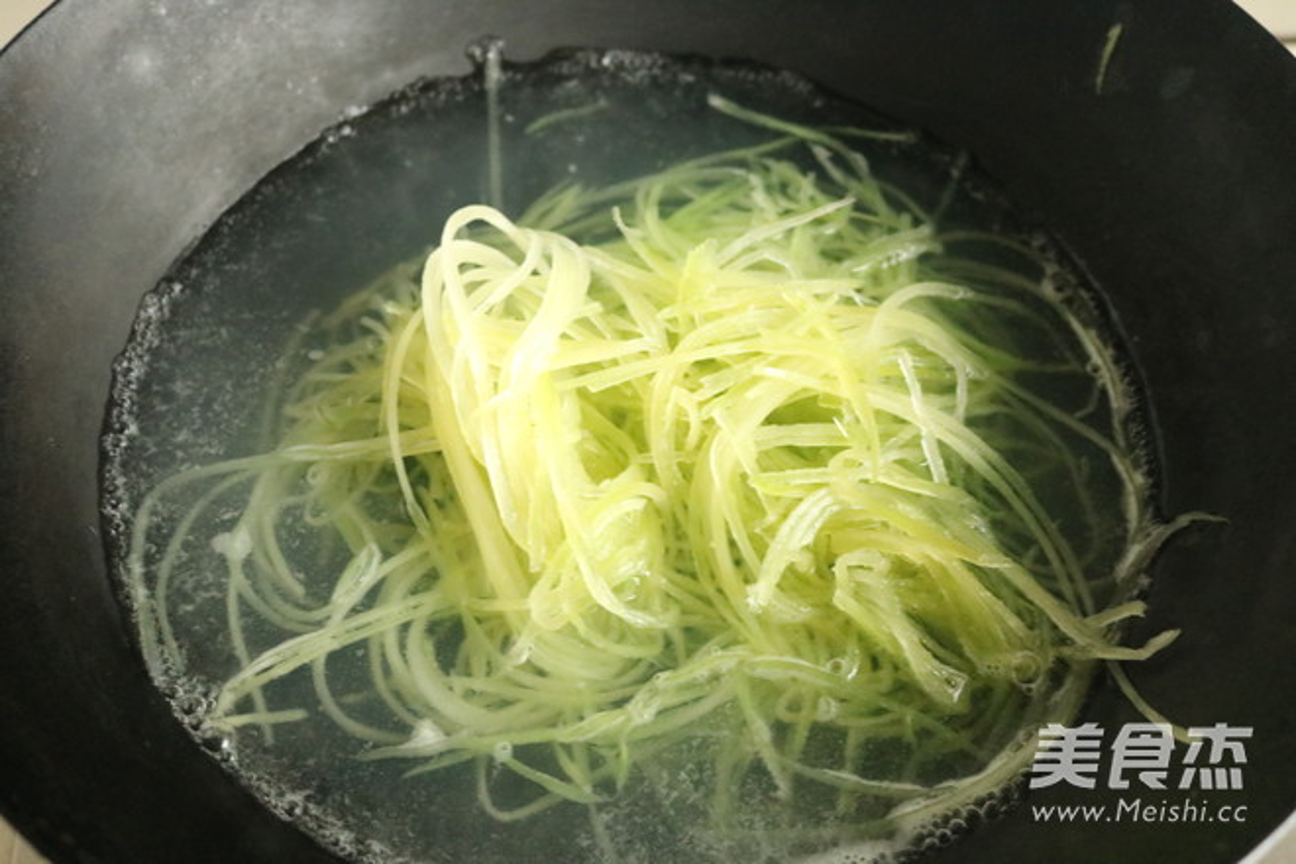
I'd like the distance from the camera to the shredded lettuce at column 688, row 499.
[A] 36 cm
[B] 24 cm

A

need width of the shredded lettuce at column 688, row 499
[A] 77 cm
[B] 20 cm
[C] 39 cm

B

